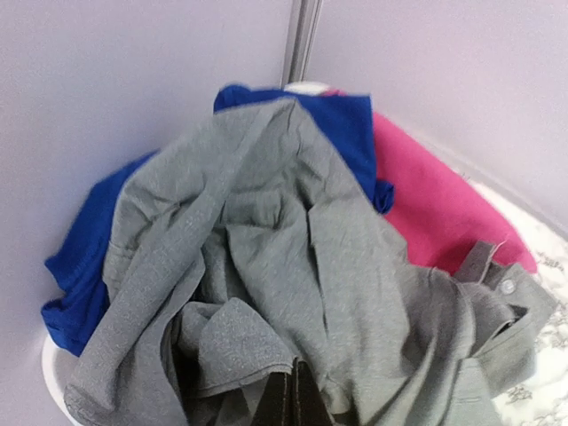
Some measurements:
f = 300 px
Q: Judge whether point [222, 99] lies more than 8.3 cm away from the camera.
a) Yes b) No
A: a
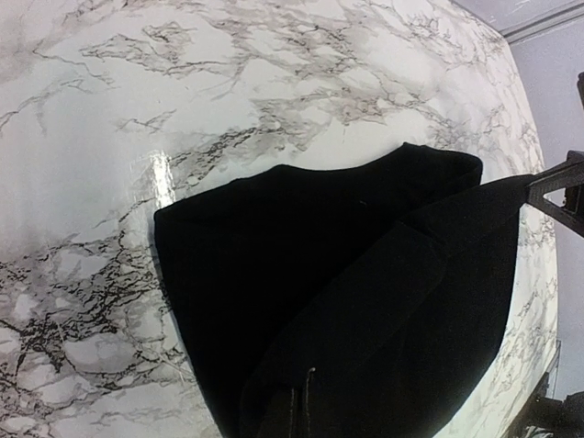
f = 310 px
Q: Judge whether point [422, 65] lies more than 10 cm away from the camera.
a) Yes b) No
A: a
